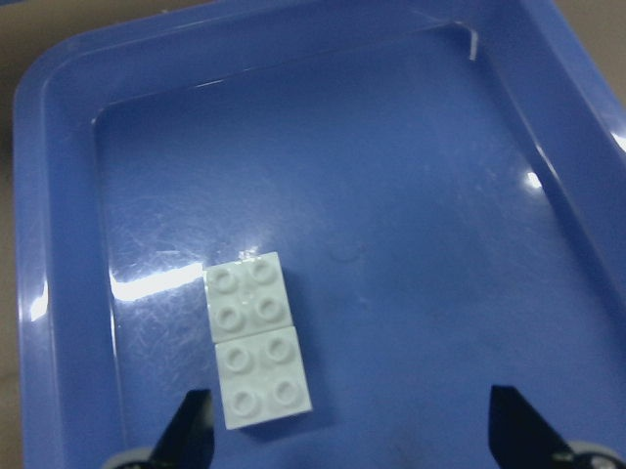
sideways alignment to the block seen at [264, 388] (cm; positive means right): -3
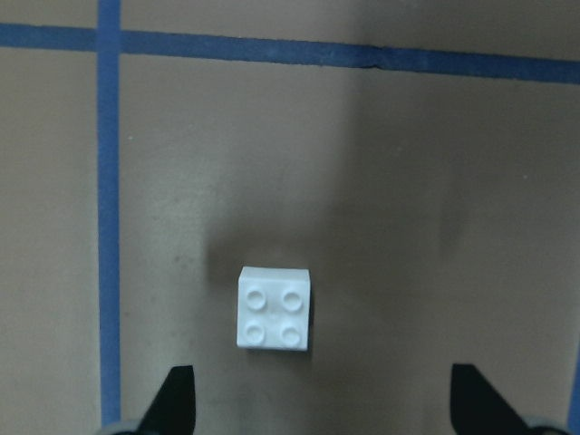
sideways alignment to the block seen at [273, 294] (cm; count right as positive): -2
